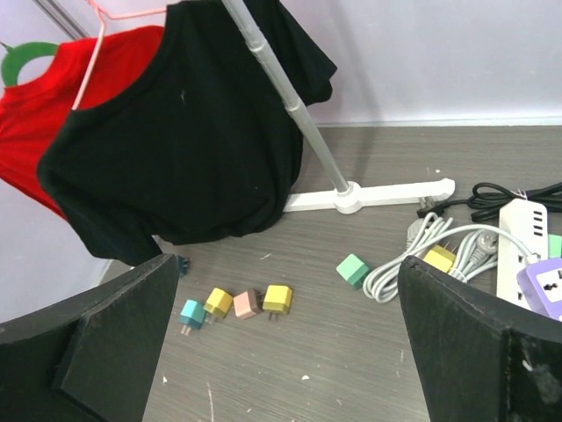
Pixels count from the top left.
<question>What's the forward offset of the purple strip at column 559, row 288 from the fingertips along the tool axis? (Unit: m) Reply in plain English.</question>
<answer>The approach depth from the fingertips to the purple strip at column 559, row 288 is about 0.132 m.</answer>
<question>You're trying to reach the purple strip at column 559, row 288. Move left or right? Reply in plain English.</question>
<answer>Relative to the gripper, the purple strip at column 559, row 288 is on the right.</answer>
